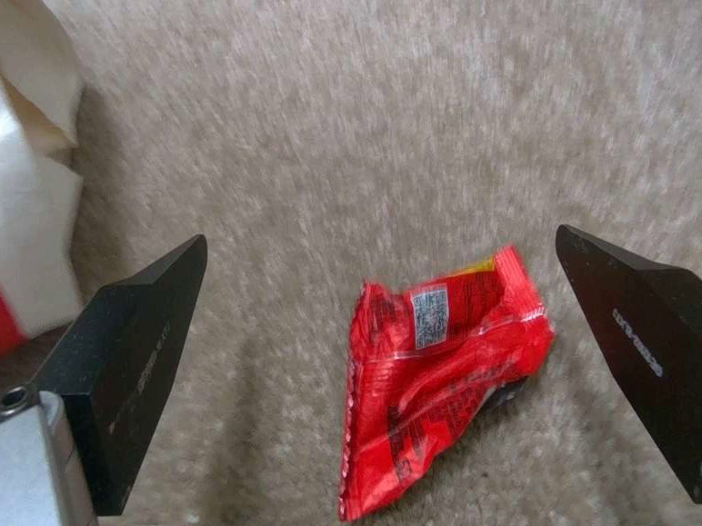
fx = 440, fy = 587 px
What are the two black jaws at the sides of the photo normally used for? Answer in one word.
Gripping
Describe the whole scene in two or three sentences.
A crumpled, shiny red wrapper with printed text lies on a beige-grey carpet. Two black gripper jaws come in from the left and right sides of the view. Part of a whitish and tan object with a bit of red shows at the left edge.
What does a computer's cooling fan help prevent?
Overheating of its components
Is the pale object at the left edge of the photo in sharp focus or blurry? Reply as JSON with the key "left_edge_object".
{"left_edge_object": "blurry"}
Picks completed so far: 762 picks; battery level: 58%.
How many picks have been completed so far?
So far, 762 picks have been completed.
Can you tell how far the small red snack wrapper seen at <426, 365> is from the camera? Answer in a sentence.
From where the picture was taken, the small red snack wrapper seen at <426, 365> is about 5 inches away.
